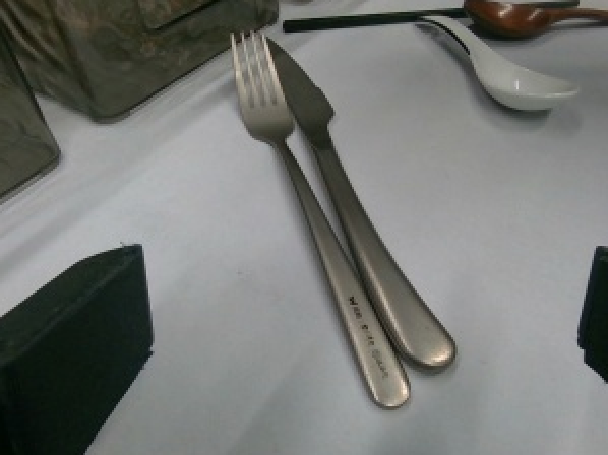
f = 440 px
Prompt: In this picture, how far from the camera is the black chopstick at pixel (373, 19), in centimetres?
Response: 30.1 cm

Prompt: For this image, is the brown wooden spoon at pixel (554, 13) less than 10 cm away from the camera?
Response: nope

Prompt: Need depth of the steel fork at pixel (285, 159) from the camera. Answer in centimetres.
Response: 20.2 cm

Prompt: Is the gap between the camera and the white spoon at pixel (505, 80) smaller than 11 cm?
Response: nope

Prompt: Work out whether pixel (482, 421) or pixel (580, 51) is the more distant one.
Response: pixel (580, 51)

Prompt: Depth reading at pixel (474, 433), in centimetres?
Response: 12.8 cm

